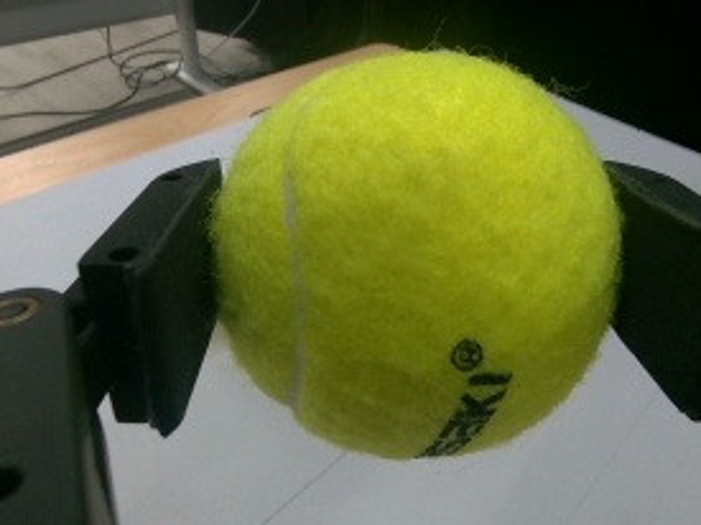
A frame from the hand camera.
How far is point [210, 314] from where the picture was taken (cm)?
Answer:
10.2 cm.
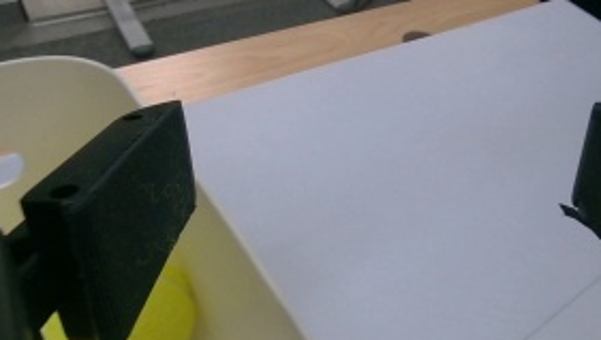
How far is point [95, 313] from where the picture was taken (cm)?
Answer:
7.3 cm.
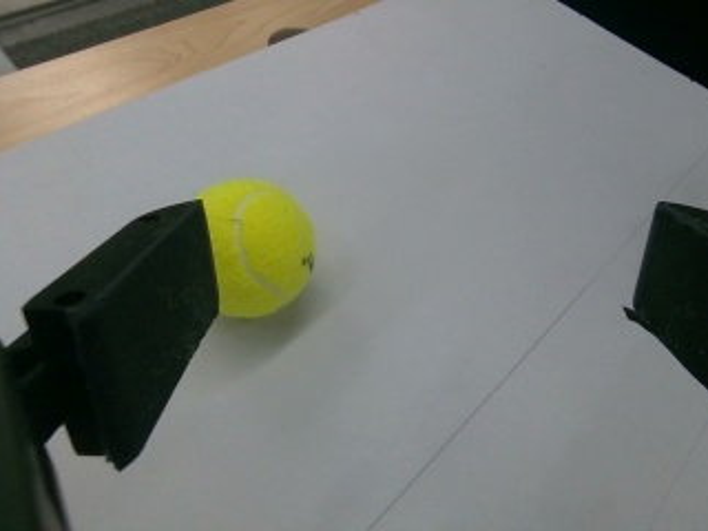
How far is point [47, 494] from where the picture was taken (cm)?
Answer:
4.6 cm.
